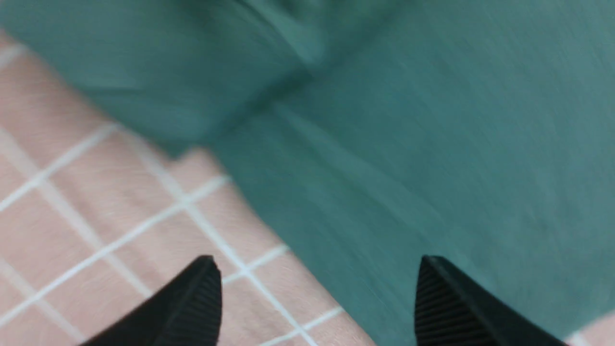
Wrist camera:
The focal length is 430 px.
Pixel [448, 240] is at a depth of 17 centimetres.
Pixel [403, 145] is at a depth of 15 centimetres.
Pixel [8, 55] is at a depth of 15 centimetres.
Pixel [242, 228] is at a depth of 18 centimetres.
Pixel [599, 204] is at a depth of 16 centimetres.
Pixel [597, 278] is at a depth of 17 centimetres.
